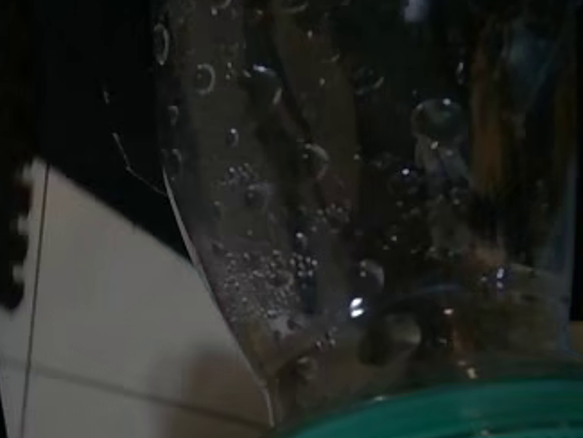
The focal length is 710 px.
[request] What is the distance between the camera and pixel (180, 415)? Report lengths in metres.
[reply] Depth: 0.770 metres.
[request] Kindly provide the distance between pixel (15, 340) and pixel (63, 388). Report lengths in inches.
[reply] Somewhere around 3.0 inches.
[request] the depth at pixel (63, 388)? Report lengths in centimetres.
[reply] Approximately 77.0 centimetres.
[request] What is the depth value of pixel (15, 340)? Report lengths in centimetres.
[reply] Close to 75.9 centimetres.
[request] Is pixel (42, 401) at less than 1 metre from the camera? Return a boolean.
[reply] true
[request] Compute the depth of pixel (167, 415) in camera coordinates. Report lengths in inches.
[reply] Approximately 30.3 inches.
